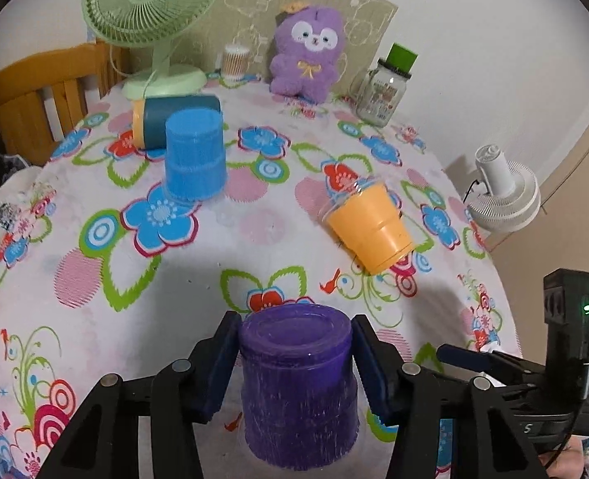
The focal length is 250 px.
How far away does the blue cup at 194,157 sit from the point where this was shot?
20.3cm
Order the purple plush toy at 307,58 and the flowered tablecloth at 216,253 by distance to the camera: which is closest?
The flowered tablecloth
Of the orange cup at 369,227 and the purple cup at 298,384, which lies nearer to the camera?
The purple cup
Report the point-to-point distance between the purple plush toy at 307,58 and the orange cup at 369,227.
37.8cm
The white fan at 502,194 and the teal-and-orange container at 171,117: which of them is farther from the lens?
The white fan
